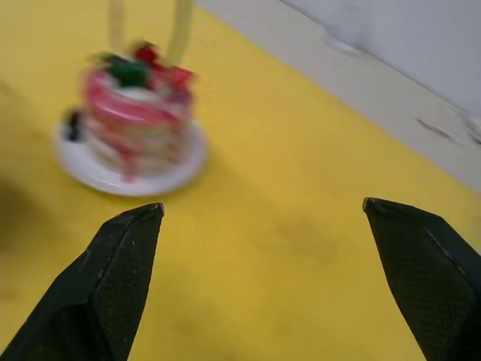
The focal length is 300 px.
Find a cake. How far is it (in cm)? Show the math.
Position in the image: (136, 122)
Opposite edges: (82, 112), (191, 112)
Apparent size = 191 − 82 = 109 px
Real size ≈ 8.3 cm
Distance from the camera = focal length × real size ÷ apparent size = 300 × 8.3 ÷ 109 = 22.8 cm
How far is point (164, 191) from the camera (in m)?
0.238
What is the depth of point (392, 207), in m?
0.089
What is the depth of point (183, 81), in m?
0.215
